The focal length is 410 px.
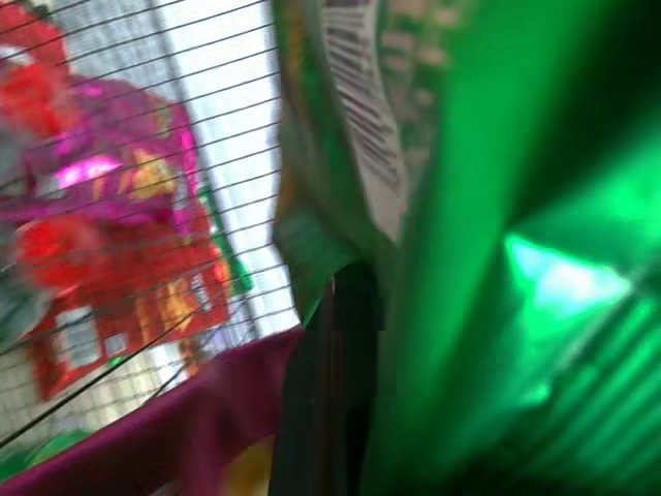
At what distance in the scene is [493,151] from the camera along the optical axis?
2.19 inches

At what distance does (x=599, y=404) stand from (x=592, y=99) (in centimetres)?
4.2

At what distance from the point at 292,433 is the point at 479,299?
3.6cm

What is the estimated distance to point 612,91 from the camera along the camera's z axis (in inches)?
2.04

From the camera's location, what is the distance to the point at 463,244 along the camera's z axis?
0.057 metres

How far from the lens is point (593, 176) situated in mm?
53

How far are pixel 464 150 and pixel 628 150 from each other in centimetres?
2.0

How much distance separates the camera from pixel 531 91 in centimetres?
5.4

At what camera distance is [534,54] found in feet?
0.173

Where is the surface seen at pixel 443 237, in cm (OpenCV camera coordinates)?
(1.6, -0.1, 5.8)

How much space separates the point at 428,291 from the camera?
0.059m

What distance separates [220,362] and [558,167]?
0.271ft

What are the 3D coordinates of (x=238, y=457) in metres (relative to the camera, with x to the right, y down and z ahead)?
(-0.019, 0.046, 0.088)

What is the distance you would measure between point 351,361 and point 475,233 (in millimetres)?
28

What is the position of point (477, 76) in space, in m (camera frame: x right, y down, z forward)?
(0.021, -0.023, 0.056)

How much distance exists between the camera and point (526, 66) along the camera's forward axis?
0.053m

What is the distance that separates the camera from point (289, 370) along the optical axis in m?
0.075
